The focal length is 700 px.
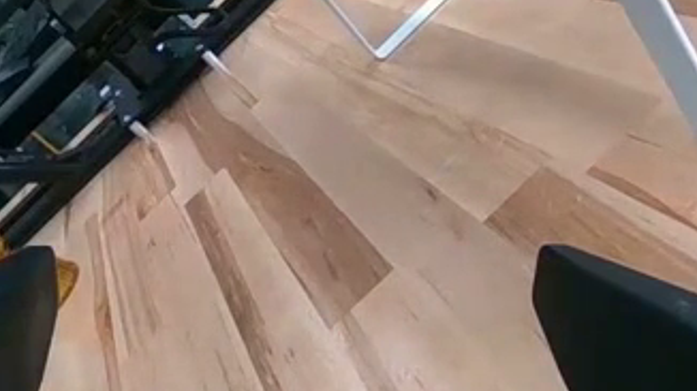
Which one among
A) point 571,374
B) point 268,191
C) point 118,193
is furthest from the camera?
point 118,193

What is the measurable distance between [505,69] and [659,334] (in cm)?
32.9

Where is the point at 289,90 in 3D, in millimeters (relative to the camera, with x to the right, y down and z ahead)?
(-49, -86, 565)

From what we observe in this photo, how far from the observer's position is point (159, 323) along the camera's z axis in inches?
17.82

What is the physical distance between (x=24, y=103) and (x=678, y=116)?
38.69 inches

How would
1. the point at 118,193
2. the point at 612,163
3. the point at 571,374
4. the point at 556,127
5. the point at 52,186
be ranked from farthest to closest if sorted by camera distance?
the point at 52,186, the point at 118,193, the point at 556,127, the point at 612,163, the point at 571,374

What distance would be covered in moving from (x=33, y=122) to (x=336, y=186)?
2.661ft

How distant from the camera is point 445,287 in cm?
32.2

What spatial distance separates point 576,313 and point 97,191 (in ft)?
2.173

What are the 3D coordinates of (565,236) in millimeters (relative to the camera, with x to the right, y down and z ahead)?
(86, 16, 301)

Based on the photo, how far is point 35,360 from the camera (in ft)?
0.304

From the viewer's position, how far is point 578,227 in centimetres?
30.0

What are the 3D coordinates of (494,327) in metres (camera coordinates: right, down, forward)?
(0.057, 0.052, 0.292)

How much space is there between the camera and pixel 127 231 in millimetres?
583

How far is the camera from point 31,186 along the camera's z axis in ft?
2.582

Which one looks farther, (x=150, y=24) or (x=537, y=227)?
(x=150, y=24)

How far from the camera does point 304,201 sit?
1.444 feet

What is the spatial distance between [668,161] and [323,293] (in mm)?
170

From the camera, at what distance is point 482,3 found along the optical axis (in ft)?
1.523

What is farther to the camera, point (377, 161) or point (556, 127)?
point (377, 161)

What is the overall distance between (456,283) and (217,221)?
22.6 cm

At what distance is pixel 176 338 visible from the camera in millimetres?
430

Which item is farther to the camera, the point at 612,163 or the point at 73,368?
the point at 73,368
